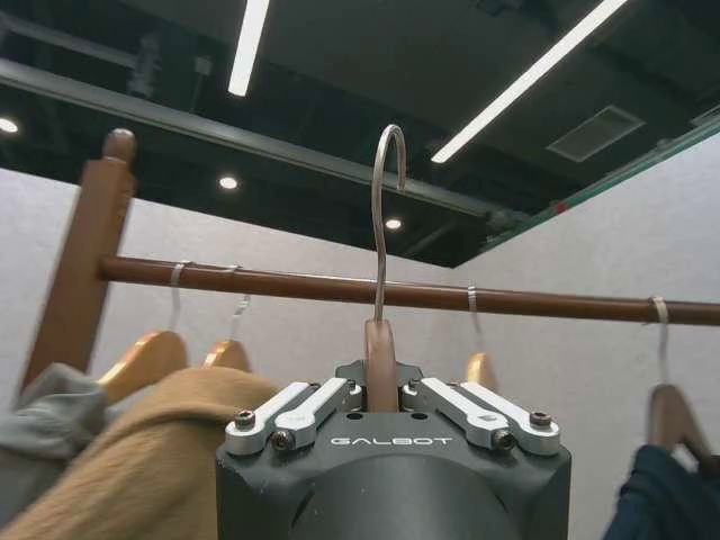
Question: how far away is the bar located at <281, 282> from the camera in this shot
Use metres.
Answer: Approximately 0.4 metres

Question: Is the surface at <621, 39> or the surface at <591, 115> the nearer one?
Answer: The surface at <621, 39>

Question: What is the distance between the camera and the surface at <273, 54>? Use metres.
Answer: Approximately 3.2 metres

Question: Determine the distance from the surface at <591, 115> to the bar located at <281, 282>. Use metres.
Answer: Approximately 3.9 metres

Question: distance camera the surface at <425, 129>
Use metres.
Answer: Approximately 4.4 metres

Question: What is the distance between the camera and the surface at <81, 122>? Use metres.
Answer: Approximately 4.4 metres

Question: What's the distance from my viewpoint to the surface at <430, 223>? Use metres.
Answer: Approximately 5.5 metres

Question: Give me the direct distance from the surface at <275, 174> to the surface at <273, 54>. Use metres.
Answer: Approximately 2.0 metres

